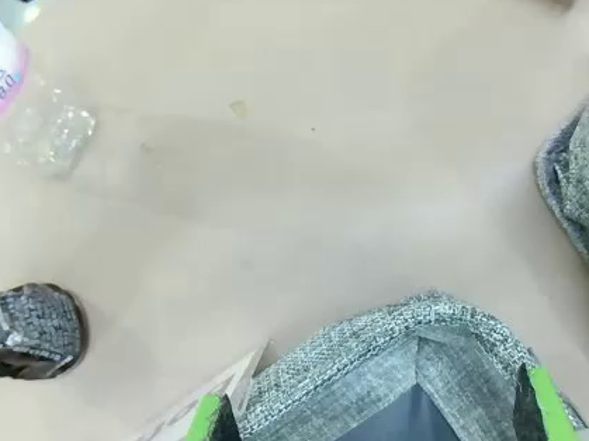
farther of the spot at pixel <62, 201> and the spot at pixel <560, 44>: the spot at pixel <62, 201>
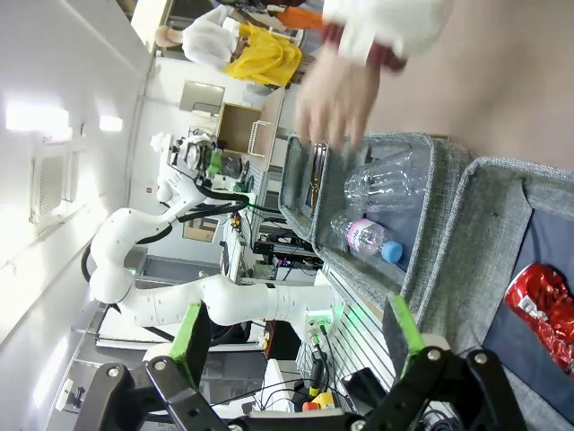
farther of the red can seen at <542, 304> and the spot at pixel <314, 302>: the spot at pixel <314, 302>
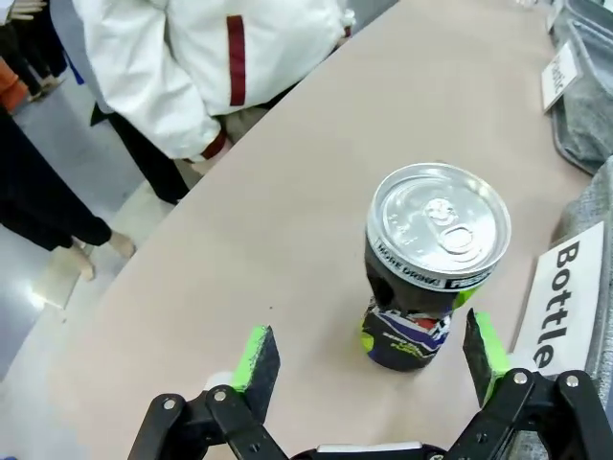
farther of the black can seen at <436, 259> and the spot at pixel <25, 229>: the spot at pixel <25, 229>
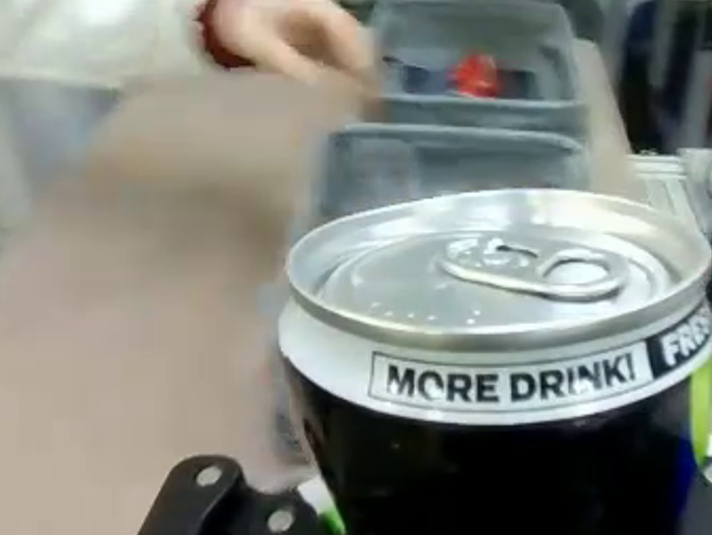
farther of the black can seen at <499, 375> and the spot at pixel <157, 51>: the spot at pixel <157, 51>
